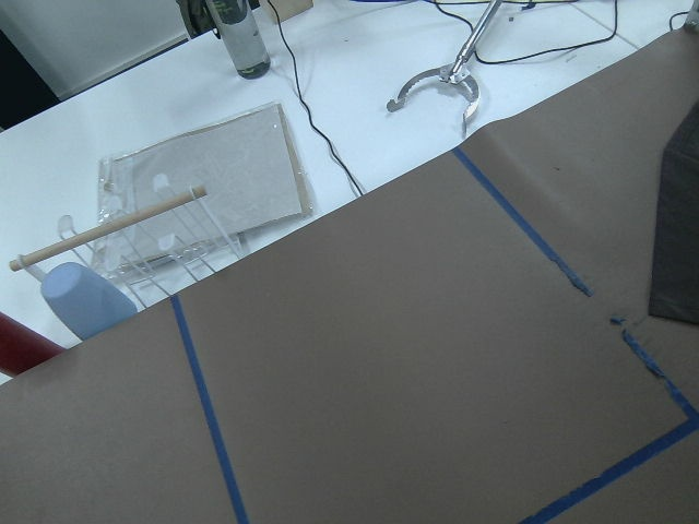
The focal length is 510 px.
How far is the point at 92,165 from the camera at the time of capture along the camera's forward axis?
949 mm

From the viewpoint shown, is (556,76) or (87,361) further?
(556,76)

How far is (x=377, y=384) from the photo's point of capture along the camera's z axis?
0.521 metres

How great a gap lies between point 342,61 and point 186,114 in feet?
1.034

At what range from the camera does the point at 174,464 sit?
52.0 centimetres

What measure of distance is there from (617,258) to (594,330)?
9.0 cm

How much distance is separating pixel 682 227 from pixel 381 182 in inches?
15.92

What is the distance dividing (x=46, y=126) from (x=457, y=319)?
0.963 m

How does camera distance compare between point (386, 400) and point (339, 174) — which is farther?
point (339, 174)

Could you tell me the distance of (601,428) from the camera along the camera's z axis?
458 millimetres

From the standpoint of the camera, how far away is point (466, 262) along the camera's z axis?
571 millimetres

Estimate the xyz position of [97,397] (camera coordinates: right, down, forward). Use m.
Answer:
(-0.287, 0.152, 0.578)

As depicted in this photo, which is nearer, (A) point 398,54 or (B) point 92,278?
(B) point 92,278

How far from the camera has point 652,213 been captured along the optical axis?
55.7 centimetres

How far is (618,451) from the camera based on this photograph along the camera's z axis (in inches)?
17.55

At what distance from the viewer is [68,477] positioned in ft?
1.758

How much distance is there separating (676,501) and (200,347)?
0.483 metres

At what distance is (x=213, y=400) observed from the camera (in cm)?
54.8

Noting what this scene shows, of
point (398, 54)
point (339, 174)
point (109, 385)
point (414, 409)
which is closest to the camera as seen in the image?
point (414, 409)

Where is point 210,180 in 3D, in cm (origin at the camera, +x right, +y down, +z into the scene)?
(-23.6, -14.2, 85.7)

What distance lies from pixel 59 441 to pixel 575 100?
2.444 feet

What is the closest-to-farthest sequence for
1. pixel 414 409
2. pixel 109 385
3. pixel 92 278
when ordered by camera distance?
pixel 414 409
pixel 109 385
pixel 92 278

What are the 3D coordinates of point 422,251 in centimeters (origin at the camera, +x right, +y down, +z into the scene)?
(8.4, -1.6, 59.0)
